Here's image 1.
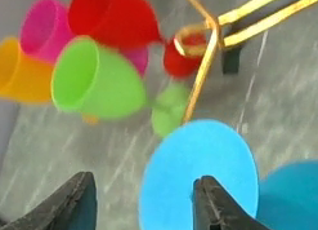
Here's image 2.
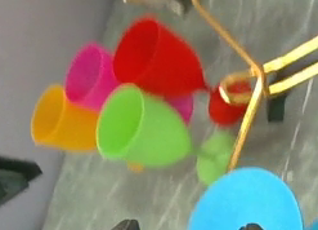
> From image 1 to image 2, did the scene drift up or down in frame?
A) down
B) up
A
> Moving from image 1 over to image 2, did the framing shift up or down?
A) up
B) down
A
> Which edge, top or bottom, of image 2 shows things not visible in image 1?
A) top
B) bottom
A
